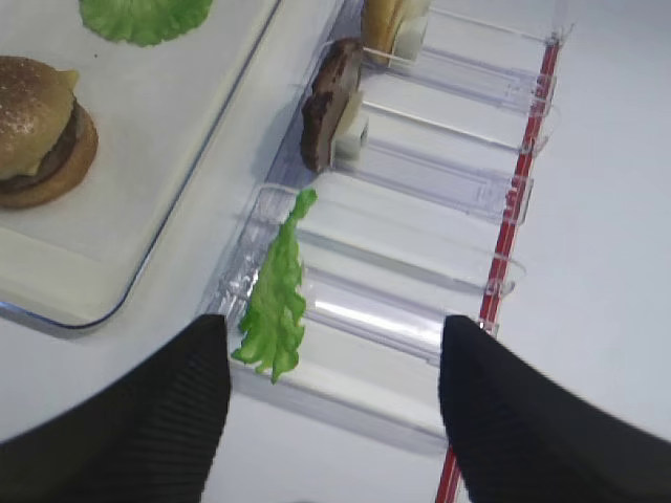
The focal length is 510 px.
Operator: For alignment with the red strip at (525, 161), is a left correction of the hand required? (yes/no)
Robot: No.
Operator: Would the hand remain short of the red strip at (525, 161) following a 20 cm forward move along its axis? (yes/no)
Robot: Yes.
